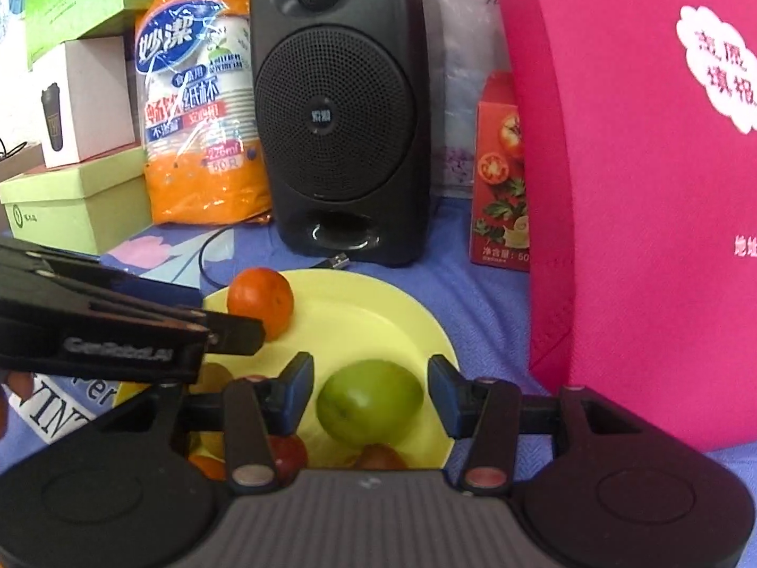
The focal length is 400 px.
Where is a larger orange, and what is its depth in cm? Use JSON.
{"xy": [259, 292], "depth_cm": 21.1}
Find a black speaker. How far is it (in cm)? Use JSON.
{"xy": [348, 112], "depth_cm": 23.3}
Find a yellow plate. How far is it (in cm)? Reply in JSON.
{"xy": [348, 316], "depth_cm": 23.5}
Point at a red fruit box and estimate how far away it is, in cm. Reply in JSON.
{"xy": [498, 208], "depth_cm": 24.5}
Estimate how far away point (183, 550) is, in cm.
3.6
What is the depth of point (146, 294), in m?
0.179
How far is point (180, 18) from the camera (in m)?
0.290
